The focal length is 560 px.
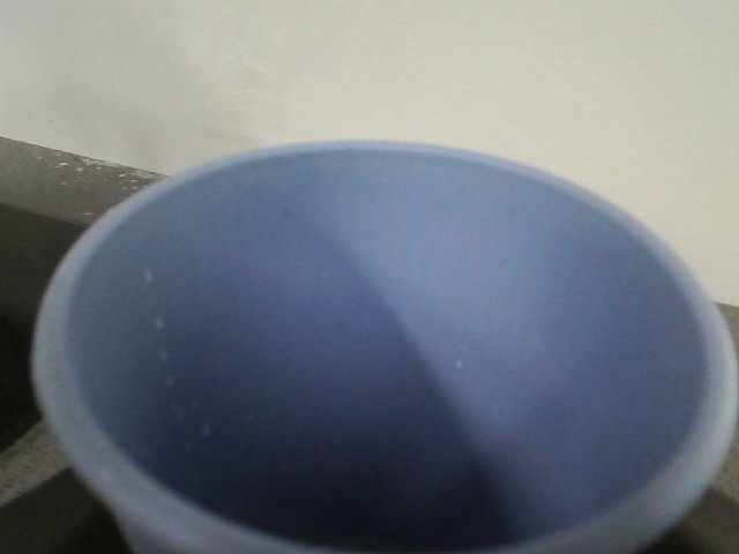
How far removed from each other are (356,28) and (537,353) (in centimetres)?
32.5

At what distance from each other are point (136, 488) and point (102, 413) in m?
0.02

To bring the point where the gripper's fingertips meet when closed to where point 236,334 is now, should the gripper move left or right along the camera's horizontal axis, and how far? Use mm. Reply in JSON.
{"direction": "left", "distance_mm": 27}

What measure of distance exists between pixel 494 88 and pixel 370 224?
279 mm

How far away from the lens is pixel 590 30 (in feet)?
1.09

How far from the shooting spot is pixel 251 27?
0.40 m

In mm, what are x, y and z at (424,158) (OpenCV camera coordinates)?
(10, -21, 113)

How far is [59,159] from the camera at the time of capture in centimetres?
47.8

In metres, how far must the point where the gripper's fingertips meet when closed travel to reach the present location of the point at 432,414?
0.02

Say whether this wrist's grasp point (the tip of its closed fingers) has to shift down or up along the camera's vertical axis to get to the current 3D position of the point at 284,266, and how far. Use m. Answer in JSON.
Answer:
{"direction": "up", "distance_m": 0.032}

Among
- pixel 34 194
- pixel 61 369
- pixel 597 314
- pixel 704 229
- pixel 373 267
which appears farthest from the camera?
pixel 34 194

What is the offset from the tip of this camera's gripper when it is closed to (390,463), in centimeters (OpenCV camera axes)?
(0.3, 1.7, 2.2)

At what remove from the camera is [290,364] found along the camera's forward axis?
12.0 cm

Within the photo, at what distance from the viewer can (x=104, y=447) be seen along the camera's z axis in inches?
2.50

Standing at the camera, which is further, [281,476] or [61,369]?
[281,476]

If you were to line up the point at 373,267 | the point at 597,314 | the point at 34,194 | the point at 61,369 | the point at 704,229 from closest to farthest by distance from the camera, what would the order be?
the point at 61,369 → the point at 597,314 → the point at 373,267 → the point at 704,229 → the point at 34,194

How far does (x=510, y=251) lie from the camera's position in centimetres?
10.8

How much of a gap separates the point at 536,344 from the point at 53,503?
0.258 ft

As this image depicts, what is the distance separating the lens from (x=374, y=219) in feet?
0.38

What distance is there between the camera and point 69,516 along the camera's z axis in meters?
0.06

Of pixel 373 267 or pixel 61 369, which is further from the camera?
pixel 373 267

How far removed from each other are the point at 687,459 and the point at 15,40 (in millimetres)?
569

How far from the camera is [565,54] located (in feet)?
1.12

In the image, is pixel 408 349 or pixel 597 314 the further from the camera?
pixel 408 349

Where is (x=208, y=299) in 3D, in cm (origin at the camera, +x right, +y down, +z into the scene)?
(-3.0, 0.6, 10.2)

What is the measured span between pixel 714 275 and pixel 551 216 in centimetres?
32.1

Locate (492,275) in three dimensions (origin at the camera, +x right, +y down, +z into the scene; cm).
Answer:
(2.3, 0.2, 11.2)
